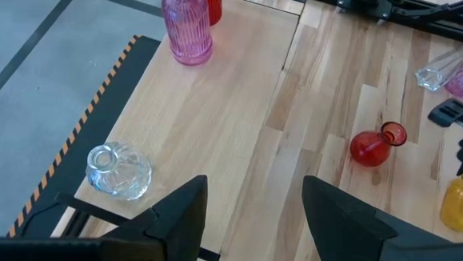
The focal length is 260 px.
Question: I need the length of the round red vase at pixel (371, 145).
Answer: The overall length of the round red vase at pixel (371, 145) works out to 10.1 cm.

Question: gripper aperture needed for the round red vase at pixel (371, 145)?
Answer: In reality, the round red vase at pixel (371, 145) is 5.7 cm wide.

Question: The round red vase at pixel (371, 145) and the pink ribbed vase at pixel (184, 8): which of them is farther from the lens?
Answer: Measured from the camera, the farther of the round red vase at pixel (371, 145) and the pink ribbed vase at pixel (184, 8) is the round red vase.

